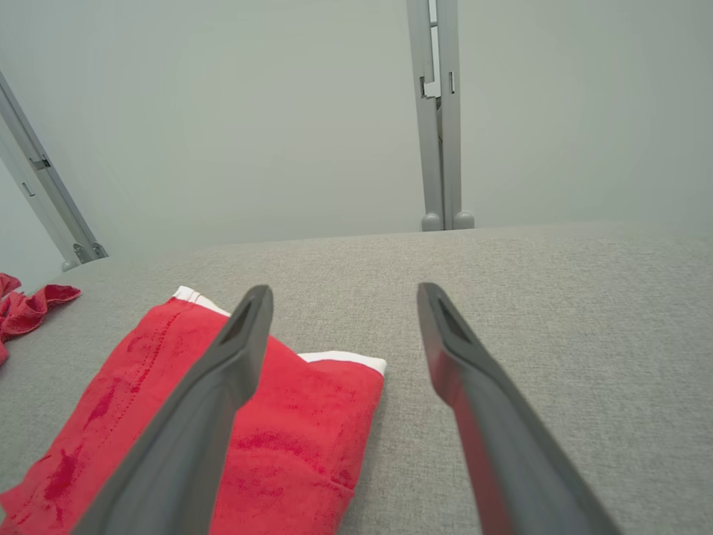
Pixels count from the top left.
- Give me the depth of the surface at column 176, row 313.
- 22.6 centimeters
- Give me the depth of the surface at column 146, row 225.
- 96.7 centimeters
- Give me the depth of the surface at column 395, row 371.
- 25.5 centimeters
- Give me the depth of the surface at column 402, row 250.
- 40.6 centimeters
